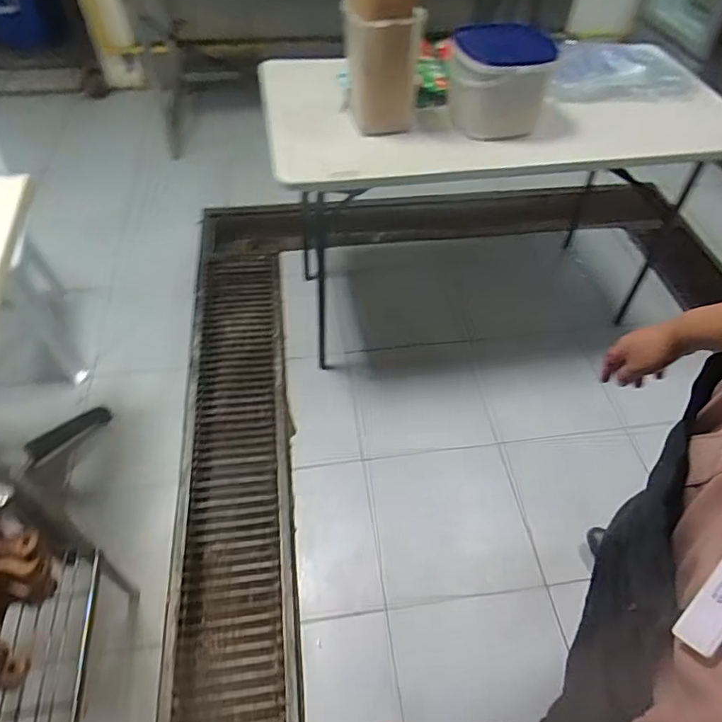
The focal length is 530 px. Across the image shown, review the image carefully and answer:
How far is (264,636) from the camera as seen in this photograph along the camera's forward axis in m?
1.29

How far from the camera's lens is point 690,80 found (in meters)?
1.56

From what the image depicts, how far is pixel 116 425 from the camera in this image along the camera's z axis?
1615mm

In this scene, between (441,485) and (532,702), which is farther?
(441,485)

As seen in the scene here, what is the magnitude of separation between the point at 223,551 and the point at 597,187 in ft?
7.72

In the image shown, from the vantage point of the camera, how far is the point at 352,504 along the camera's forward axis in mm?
1514

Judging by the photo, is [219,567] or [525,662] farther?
[219,567]

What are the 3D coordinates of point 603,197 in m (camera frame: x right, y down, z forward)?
(1.197, -0.809, 2.578)

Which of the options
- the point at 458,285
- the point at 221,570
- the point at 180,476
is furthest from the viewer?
the point at 458,285

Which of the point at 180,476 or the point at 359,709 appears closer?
the point at 359,709

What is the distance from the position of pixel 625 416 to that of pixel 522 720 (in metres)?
0.94

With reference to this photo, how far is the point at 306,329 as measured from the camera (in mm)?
1905

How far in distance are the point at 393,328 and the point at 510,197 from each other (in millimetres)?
990

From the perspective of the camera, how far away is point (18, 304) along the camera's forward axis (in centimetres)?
161.7

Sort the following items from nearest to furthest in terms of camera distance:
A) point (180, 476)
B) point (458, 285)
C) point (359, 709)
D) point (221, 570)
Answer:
point (359, 709) → point (221, 570) → point (180, 476) → point (458, 285)

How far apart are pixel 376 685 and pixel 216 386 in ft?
3.23

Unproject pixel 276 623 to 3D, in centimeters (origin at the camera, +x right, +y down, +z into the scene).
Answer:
(-20.7, 64.2, 130.3)

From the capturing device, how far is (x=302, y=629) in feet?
4.21

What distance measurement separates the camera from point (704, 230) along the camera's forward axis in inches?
64.70

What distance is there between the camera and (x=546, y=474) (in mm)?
1652

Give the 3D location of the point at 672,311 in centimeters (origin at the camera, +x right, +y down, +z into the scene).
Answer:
(114.5, -18.4, 192.3)

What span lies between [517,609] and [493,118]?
47.27 inches

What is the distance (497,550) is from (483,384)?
1.933ft
